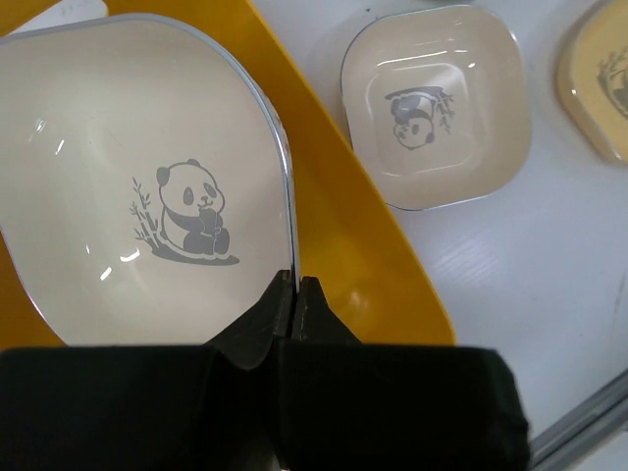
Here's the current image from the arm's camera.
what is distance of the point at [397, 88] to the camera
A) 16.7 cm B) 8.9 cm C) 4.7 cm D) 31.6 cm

D) 31.6 cm

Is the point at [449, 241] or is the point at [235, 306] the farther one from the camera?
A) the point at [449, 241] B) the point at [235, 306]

A) the point at [449, 241]

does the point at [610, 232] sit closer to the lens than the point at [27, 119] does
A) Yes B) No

B) No

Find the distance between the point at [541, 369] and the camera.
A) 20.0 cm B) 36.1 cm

B) 36.1 cm

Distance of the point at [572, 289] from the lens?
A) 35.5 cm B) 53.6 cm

A) 35.5 cm

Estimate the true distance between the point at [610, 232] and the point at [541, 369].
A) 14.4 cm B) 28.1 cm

A) 14.4 cm

